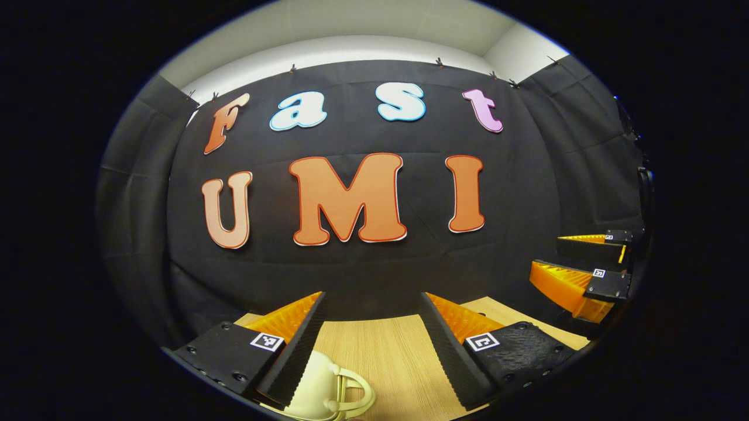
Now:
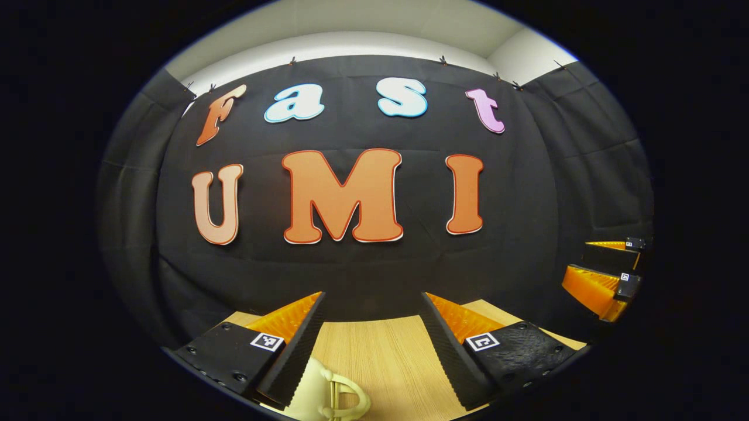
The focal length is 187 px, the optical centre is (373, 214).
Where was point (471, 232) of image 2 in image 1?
[473, 230]
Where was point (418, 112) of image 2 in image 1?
[417, 116]
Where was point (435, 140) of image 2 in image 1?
[434, 142]
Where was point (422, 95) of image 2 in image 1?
[420, 98]
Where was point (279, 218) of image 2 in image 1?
[288, 222]
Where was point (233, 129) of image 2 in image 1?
[239, 137]
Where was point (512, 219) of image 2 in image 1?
[514, 217]
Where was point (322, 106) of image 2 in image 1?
[324, 114]
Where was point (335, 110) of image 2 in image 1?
[337, 116]
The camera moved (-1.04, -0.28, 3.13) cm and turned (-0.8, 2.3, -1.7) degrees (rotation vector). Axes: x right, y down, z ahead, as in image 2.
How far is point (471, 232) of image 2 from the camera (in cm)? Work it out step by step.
Same point in image 1: (473, 230)
Lens distortion: too large to triangulate
Depth ≈ 64.8 cm
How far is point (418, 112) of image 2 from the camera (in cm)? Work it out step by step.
Same point in image 1: (417, 116)
Lens distortion: too large to triangulate
Depth ≈ 61.2 cm
